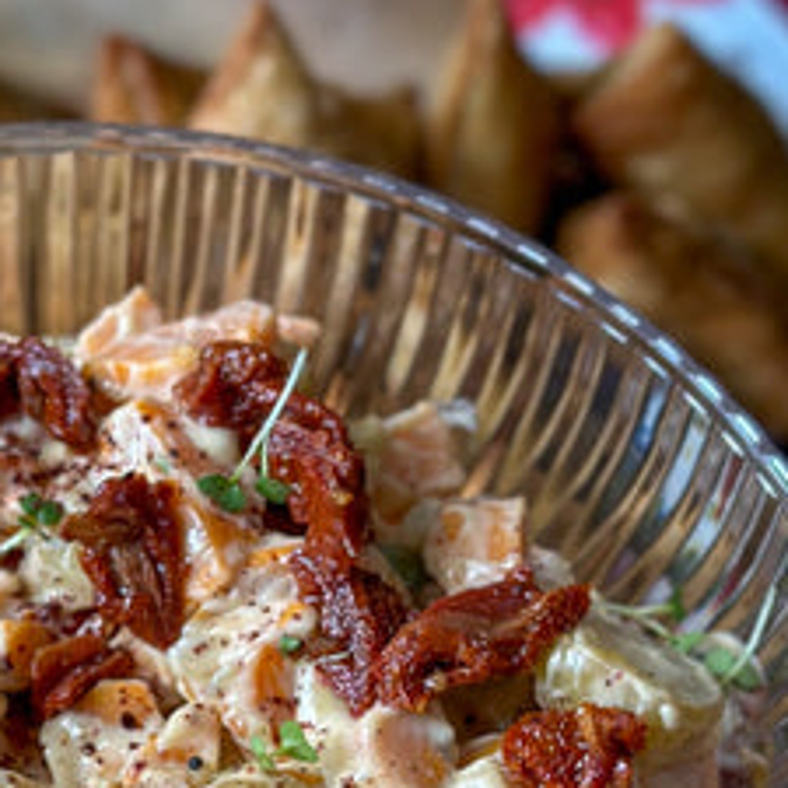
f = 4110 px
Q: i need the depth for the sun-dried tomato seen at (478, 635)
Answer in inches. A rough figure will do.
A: 23 inches
